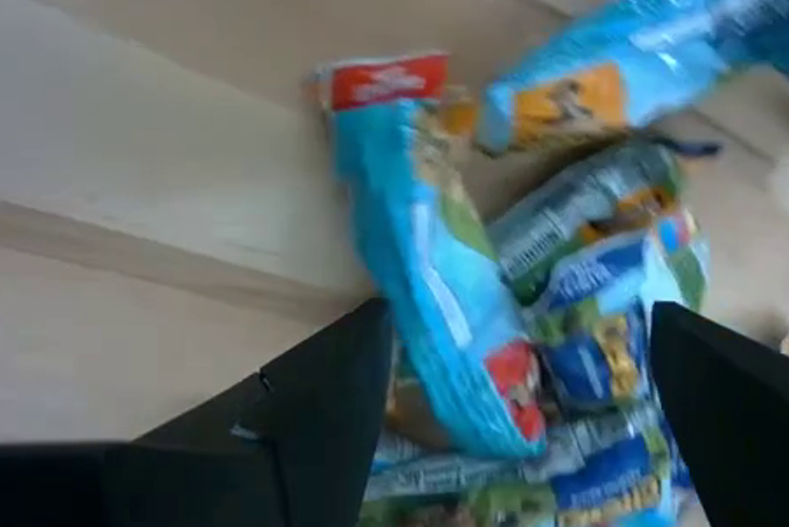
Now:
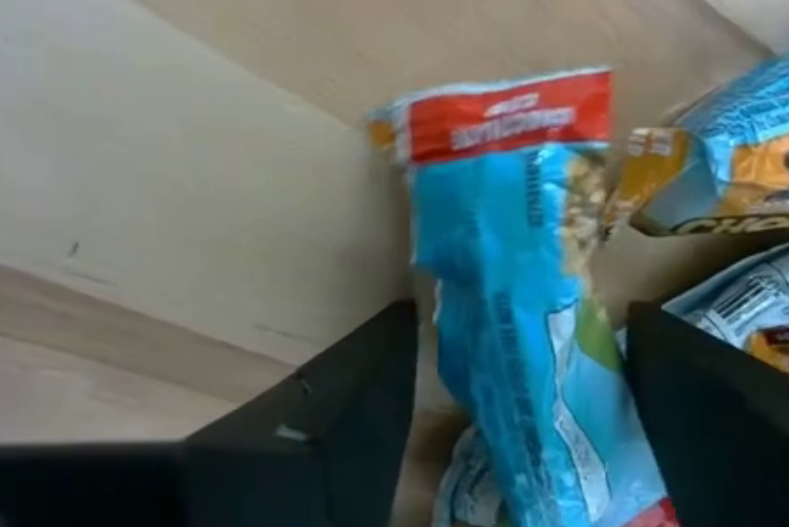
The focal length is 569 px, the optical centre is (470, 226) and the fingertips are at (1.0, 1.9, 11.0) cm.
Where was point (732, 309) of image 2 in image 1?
[560, 204]
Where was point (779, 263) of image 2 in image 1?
[592, 168]
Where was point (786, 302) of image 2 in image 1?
[599, 196]
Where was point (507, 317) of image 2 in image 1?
[381, 213]
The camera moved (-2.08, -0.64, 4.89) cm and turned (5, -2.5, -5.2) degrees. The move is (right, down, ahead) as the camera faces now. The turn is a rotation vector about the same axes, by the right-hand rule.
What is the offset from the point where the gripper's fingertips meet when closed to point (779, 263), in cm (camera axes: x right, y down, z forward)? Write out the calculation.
Same point in image 1: (592, 168)
Lens distortion: small
Corrected for the turn = (592, 168) rotated by (-5, 2.5, 5.2) degrees = (620, 230)
Shift in x = 620 - 779 = -159 px
Pixels from centre = 620 - 470 = 150 px
Depth = (focal length * move right - pixels from centre * move ahead) / shift = (569 * (-2.08) - 150 * 4.89) / (-159) = (-1183.52 - 733.5) / (-159) = -1917.02 / (-159) = 12.1 cm
Right of the camera = (x - centre x) * depth / focal length = (779 - 470) * 12.1 / 569 = 6.6 cm
Down from the camera = (y - centre y) * depth / focal length = (263 - 226) * 12.1 / 569 = 0.8 cm
Offset = (right, down, depth) - fingertips = (6.6, 0.8, 12.1) - (1.0, 1.9, 11.0) = (5.6, -1.1, 1.1) cm
Between the fingers? no
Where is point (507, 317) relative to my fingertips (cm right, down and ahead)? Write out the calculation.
Same point in image 1: (381, 213)
Lens distortion: small
Corrected for the turn = (381, 213) rotated by (-5, 2.5, 5.2) degrees = (405, 256)
Shift in x = 405 - 507 = -102 px
Pixels from centre = 405 - 470 = -65 px
Depth = (focal length * move right - pixels from centre * move ahead) / shift = (569 * (-2.08) - (-65) * 4.89) / (-102) = (-1183.52 - (-317.85)) / (-102) = -865.67 / (-102) = 8.5 cm
Right of the camera = (x - centre x) * depth / focal length = (507 - 470) * 8.5 / 569 = 0.6 cm
Down from the camera = (y - centre y) * depth / focal length = (317 - 226) * 8.5 / 569 = 1.4 cm
Offset = (right, down, depth) - fingertips = (0.6, 1.4, 8.5) - (1.0, 1.9, 11.0) = (-0.4, -0.5, -2.5) cm
Between the fingers? maybe
